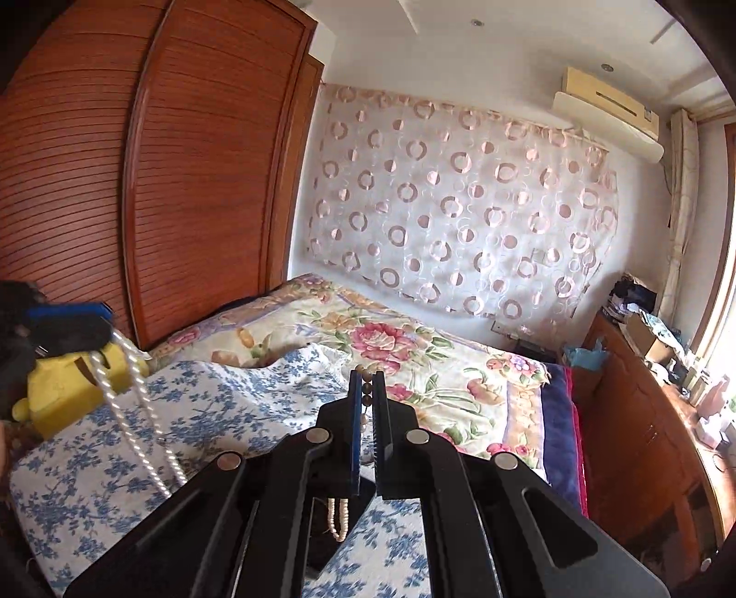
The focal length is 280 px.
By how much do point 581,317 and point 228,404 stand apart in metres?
2.153

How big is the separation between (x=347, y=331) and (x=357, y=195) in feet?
4.047

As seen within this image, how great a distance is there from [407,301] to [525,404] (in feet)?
4.306

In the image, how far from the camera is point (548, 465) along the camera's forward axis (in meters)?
0.663

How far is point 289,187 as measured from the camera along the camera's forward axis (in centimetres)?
201.0

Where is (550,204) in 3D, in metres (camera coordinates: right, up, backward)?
(1.216, 0.699, -1.487)

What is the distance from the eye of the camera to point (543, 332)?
1761 mm

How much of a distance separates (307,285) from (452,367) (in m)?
0.805

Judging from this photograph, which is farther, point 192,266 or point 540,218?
point 540,218

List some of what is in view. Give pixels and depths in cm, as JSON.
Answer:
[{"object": "white bedsheet", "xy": [201, 408], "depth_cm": 36.7}]

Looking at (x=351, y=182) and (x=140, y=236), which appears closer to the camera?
(x=140, y=236)

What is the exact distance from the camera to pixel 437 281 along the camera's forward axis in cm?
200.2

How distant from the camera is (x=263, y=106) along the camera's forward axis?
0.892 meters

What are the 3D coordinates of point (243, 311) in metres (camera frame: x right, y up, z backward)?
(-0.491, -0.005, -1.055)

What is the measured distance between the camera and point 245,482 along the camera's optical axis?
64mm

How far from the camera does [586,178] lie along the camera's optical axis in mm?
1305

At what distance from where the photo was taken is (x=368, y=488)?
0.264 metres

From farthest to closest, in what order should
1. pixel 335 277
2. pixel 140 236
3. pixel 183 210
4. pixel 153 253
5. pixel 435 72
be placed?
pixel 335 277 → pixel 435 72 → pixel 183 210 → pixel 153 253 → pixel 140 236
